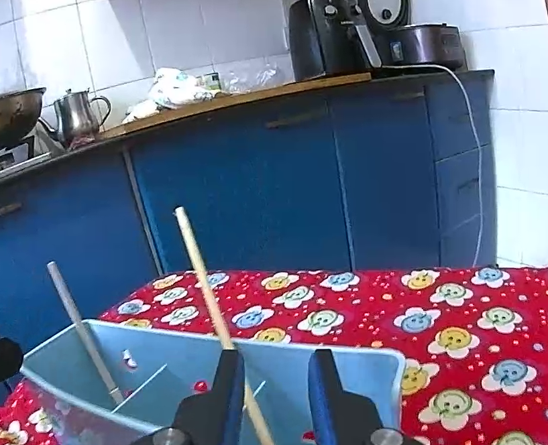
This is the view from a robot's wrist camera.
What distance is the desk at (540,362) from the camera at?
about 241 mm
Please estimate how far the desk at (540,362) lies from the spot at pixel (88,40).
about 1283 mm
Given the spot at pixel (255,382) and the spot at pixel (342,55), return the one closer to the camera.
the spot at pixel (255,382)
